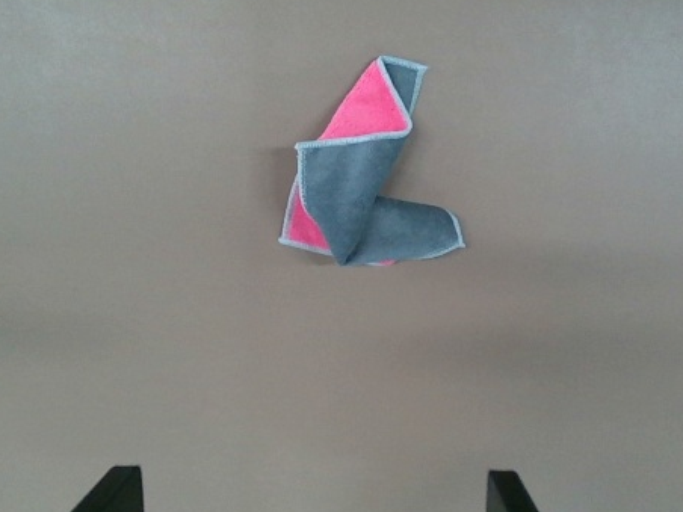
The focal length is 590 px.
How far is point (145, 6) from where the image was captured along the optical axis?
0.52 m

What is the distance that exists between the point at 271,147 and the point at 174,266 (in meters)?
0.15

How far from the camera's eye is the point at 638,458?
0.63 metres

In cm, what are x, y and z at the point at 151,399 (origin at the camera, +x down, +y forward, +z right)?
(14.7, 60.0, -19.4)

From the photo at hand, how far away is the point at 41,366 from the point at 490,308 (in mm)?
454

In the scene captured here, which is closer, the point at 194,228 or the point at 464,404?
the point at 194,228

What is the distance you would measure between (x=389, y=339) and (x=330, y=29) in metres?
0.30

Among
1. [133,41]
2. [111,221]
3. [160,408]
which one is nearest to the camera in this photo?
[133,41]

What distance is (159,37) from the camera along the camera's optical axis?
0.52 metres

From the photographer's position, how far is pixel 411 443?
62.0 centimetres

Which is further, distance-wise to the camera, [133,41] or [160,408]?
[160,408]

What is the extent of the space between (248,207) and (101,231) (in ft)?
0.46

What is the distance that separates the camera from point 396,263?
575mm

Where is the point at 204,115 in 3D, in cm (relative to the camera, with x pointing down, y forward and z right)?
(-12.8, 53.8, -12.4)

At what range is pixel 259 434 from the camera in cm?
61.2

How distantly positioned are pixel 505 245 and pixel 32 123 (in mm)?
456

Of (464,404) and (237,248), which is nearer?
(237,248)

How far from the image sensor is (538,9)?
52.5 centimetres

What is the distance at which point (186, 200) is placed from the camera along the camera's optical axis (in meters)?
0.56

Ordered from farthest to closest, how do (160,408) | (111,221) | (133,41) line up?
(160,408) → (111,221) → (133,41)

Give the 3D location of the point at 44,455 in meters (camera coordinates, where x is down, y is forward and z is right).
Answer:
(0.208, 0.610, -0.310)

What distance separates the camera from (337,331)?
1.933ft

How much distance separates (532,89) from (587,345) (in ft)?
0.87
